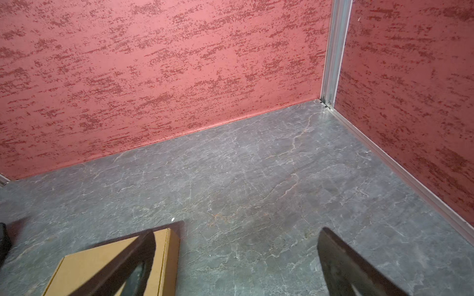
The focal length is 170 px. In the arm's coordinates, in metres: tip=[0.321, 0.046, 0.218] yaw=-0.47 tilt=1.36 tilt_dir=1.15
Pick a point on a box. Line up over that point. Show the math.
Box: at (84, 269)
Spot straight below the gripper: below the picture
Offset right in the picture ~ -0.288 m
Offset up in the picture ~ 0.051 m
Picture right, in the arm's axes = (cos(yaw), sin(yaw)) = (cos(-0.47), sin(-0.47)) = (0.892, -0.453)
Picture up, in the arm's axes = (-sin(yaw), cos(yaw)) = (0.453, 0.892)
Move = offset right * picture right + offset up * picture up = -0.288 * (0.892, -0.453) + 0.051 * (0.453, 0.892) = (-0.234, 0.176) m
New position = tip + move = (0.321, 0.046) + (-0.234, 0.176) = (0.087, 0.222) m
Distance to move = sqrt((-0.234)**2 + 0.176**2) = 0.293 m
Already lined up (within 0.02 m)? 0.293 >= 0.02, so no
